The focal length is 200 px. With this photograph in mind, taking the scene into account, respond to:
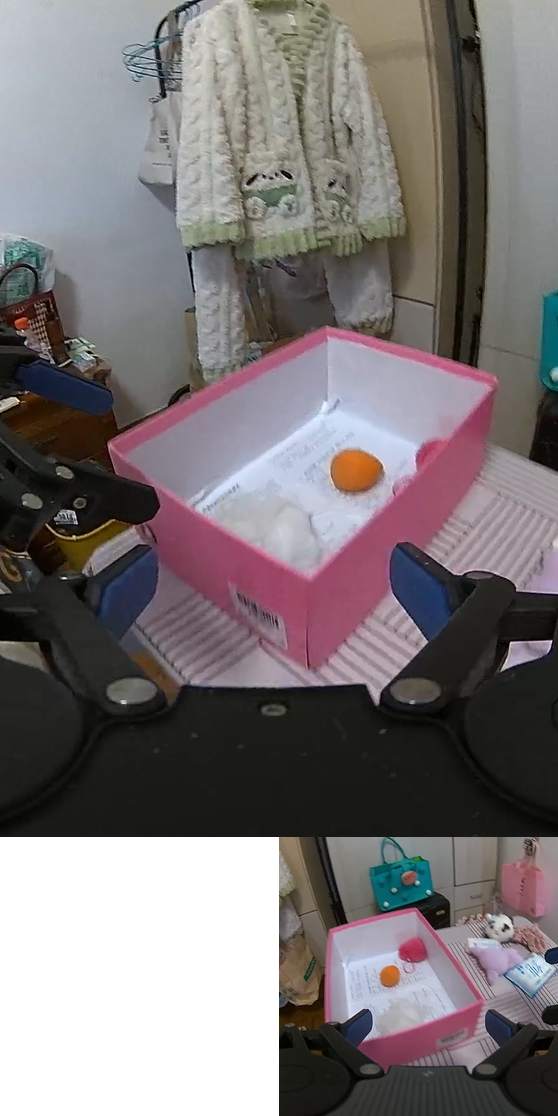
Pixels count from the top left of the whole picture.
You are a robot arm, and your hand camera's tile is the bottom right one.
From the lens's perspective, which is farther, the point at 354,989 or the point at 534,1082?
the point at 354,989

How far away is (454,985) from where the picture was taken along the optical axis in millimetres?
332

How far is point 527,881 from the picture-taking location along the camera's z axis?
864 millimetres

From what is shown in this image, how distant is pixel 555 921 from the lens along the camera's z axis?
0.841 meters

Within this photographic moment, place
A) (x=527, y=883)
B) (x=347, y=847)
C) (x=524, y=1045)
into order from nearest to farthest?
(x=524, y=1045) → (x=347, y=847) → (x=527, y=883)

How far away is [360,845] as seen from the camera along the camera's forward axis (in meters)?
0.823

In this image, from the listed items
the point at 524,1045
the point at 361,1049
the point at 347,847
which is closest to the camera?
the point at 524,1045

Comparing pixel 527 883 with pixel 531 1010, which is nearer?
pixel 531 1010

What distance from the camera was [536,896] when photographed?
0.837 meters

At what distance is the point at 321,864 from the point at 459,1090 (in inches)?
52.96

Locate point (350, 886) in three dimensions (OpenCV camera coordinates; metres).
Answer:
(-0.373, -0.486, 0.956)

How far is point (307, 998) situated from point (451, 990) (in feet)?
3.219

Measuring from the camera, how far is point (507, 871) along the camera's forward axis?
3.193 ft

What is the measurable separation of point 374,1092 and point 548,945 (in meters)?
0.583

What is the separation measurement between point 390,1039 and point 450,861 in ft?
3.764

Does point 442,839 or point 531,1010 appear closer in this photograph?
point 531,1010

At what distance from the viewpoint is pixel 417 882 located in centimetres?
89.3

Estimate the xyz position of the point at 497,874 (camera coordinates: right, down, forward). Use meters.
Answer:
(0.558, -0.715, 1.191)

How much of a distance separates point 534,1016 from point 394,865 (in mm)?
839

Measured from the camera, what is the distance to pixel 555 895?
77.2cm

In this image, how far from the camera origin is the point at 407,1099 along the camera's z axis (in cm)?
4.6

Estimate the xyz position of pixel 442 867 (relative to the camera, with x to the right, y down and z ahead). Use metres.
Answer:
(0.141, -0.656, 1.060)

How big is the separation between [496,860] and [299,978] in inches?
57.29
